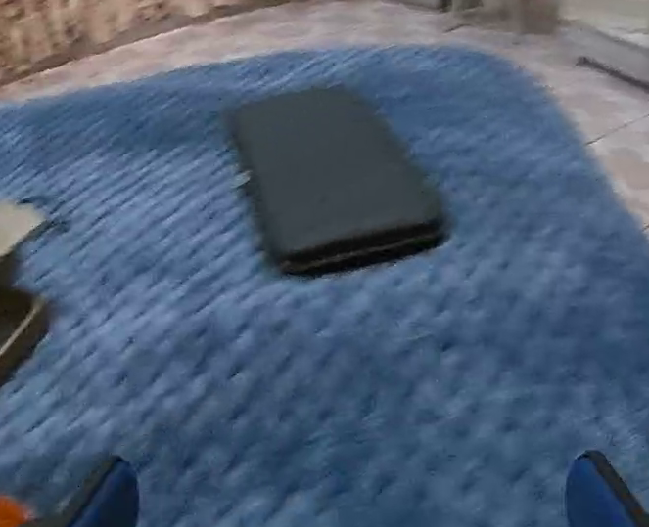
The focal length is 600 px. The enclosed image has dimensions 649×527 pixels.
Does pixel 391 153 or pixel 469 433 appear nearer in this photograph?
pixel 469 433

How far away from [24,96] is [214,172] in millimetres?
2018

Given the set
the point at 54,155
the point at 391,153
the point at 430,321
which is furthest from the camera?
the point at 54,155

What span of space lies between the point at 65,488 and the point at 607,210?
268 millimetres

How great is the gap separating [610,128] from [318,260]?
1.54 m

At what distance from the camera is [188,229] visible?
283 millimetres

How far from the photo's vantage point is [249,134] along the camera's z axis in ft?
1.07

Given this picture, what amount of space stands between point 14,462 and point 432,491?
13.9 centimetres

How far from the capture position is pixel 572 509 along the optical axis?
0.10 metres

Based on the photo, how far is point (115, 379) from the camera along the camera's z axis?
0.21 m

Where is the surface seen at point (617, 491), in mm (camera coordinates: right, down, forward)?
(49, 38, 87)

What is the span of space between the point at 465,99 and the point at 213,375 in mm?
250

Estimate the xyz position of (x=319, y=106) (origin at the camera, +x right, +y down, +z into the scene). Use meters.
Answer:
(-0.003, -0.092, 0.343)

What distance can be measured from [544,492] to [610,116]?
1.70 metres

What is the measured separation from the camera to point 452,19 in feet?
8.00

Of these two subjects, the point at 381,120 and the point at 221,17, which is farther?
the point at 221,17

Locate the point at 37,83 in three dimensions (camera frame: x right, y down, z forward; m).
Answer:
(-1.098, -0.694, 2.052)

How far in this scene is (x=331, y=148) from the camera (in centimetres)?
30.5

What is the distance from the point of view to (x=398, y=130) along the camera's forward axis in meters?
0.34

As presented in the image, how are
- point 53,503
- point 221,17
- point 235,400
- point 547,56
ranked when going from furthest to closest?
point 221,17 → point 547,56 → point 235,400 → point 53,503

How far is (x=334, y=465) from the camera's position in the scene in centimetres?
17.7

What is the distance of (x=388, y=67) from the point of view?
0.40 meters
